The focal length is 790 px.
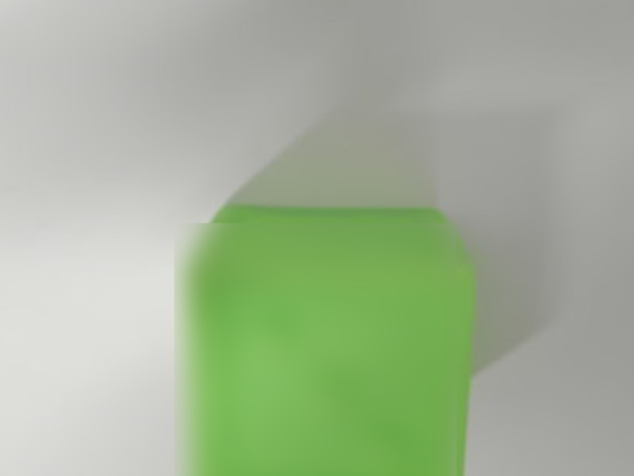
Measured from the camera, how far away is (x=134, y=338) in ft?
0.67

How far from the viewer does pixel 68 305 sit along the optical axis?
0.661ft

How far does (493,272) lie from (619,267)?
0.03 m

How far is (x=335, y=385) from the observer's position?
151mm

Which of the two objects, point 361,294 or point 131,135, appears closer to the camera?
point 361,294

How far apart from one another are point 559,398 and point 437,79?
8.7cm

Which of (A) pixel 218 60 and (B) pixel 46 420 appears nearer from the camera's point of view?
(A) pixel 218 60

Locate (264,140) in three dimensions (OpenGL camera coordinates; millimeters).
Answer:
(-12, 23, -191)

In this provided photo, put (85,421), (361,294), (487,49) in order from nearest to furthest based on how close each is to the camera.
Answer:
(361,294) < (487,49) < (85,421)

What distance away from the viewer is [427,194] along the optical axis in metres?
0.19

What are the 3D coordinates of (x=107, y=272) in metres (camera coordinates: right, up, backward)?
(-0.052, -0.009, -0.199)

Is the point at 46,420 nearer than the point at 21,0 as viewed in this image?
No

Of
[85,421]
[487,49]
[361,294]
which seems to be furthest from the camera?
[85,421]

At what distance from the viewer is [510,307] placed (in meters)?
0.20

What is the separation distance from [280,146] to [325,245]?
0.04 metres

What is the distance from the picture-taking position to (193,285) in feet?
0.49

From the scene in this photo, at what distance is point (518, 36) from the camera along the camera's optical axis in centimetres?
18.5

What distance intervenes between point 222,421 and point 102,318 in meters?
0.06

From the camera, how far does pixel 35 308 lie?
20.2cm

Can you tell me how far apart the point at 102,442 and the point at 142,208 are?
0.07m

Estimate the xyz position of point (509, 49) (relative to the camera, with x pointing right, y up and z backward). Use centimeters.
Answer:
(4.4, 4.3, -18.5)

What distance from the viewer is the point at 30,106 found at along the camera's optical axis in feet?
0.63

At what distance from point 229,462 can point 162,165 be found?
0.07 metres
